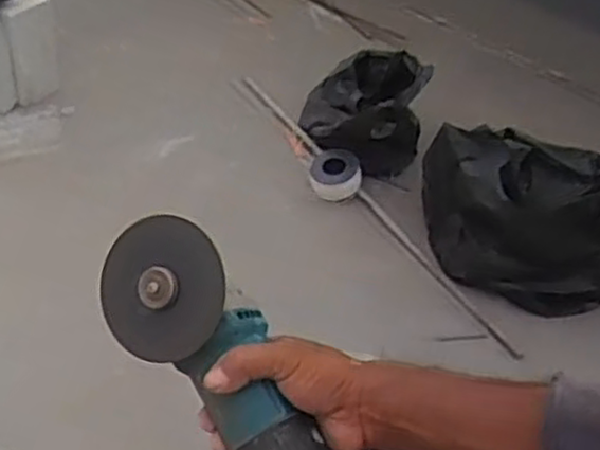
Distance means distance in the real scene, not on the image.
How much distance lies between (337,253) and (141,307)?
763 mm

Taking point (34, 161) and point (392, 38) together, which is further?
point (392, 38)

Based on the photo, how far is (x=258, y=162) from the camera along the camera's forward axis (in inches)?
56.67

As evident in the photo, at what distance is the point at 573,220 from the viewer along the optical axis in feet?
3.581

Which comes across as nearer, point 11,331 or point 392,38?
point 11,331

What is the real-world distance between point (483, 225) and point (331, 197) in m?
0.301

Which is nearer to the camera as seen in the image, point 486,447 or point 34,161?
point 486,447

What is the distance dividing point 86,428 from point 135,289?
562 mm

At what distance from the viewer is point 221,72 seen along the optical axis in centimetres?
164.0

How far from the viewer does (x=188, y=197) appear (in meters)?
1.339

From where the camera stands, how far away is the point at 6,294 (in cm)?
121.0

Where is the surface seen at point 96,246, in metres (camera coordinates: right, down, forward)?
(-0.323, 0.034, 1.250)

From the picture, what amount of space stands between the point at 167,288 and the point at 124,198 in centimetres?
79.3

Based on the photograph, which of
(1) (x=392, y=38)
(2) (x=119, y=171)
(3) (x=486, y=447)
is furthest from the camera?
(1) (x=392, y=38)

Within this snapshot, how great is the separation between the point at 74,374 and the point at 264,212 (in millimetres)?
419

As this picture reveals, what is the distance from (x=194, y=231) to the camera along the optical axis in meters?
0.556

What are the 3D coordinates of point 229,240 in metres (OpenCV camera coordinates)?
(-0.115, 0.026, 1.288)

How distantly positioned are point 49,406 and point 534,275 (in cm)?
72.3

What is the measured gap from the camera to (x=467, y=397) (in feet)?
1.750

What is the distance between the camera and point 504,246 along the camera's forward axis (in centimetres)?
117.1

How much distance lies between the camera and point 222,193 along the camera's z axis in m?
1.358

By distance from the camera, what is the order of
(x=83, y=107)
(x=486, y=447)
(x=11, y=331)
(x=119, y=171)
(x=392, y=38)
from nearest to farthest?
1. (x=486, y=447)
2. (x=11, y=331)
3. (x=119, y=171)
4. (x=83, y=107)
5. (x=392, y=38)

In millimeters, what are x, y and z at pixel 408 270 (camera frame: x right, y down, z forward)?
(175, 74, 1294)
